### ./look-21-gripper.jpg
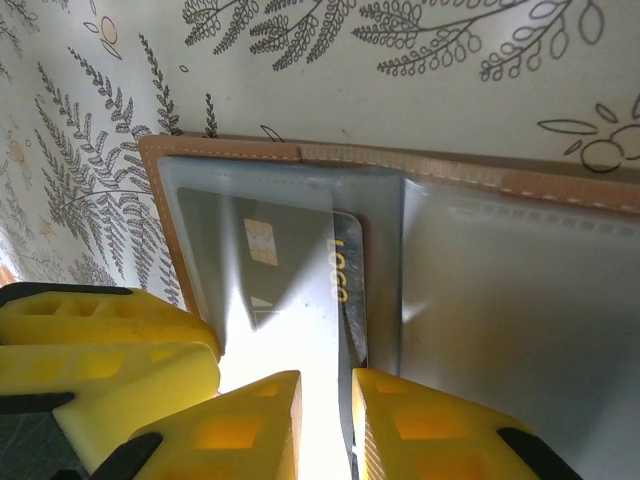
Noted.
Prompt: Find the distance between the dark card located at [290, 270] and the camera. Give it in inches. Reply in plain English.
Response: About 3.6 inches.

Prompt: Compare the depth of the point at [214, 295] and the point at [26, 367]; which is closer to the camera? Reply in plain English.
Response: The point at [26, 367] is closer to the camera.

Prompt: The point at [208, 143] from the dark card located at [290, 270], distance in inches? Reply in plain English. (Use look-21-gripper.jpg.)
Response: They're about 1.6 inches apart.

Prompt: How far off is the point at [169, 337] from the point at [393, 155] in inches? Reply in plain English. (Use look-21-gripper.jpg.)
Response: About 3.5 inches.

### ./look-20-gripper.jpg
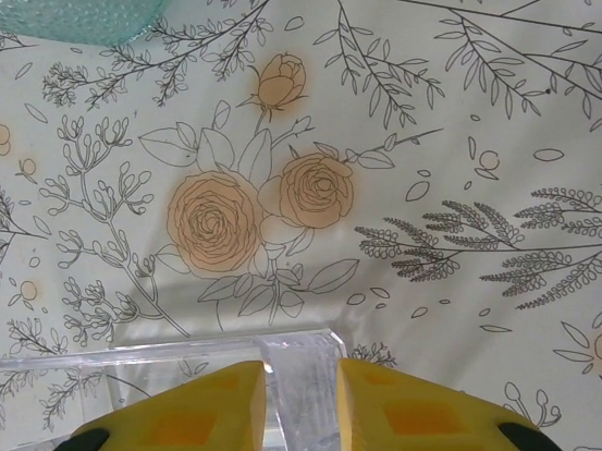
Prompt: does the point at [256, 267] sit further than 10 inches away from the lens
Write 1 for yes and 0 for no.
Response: 0

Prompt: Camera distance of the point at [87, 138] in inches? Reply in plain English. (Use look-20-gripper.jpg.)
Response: The camera is 6.7 inches from the point at [87, 138].

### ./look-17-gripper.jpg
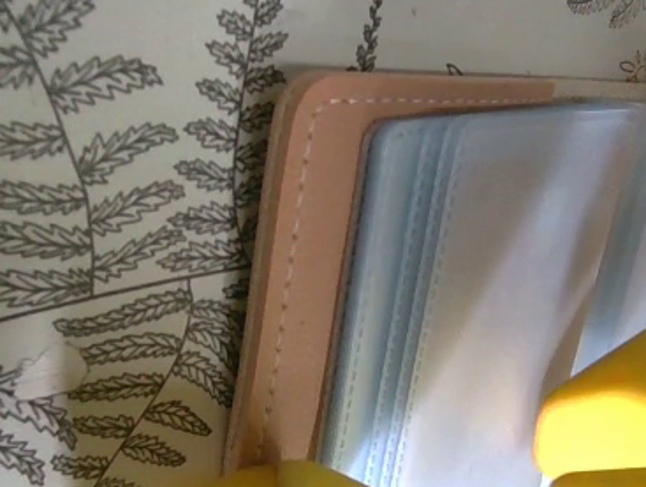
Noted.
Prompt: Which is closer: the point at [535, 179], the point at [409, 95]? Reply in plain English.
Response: It's the point at [409, 95].

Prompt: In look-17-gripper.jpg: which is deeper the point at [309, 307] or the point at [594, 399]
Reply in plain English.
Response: It's the point at [594, 399].

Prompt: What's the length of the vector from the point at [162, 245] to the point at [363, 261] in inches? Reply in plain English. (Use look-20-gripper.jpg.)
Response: Roughly 3.1 inches in a straight line.

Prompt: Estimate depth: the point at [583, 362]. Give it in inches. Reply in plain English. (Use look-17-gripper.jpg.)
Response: 5.9 inches from the camera.

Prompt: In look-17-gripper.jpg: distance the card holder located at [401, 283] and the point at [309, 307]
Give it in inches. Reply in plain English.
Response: That's roughly 0.6 inches.

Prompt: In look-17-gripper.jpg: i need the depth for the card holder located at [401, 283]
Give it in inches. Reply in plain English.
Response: Looks like 3.6 inches.

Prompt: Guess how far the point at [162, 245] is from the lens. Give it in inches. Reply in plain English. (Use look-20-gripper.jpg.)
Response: Its depth is about 6.6 inches.

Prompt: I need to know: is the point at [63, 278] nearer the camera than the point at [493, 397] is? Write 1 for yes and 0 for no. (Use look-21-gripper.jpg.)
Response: 0

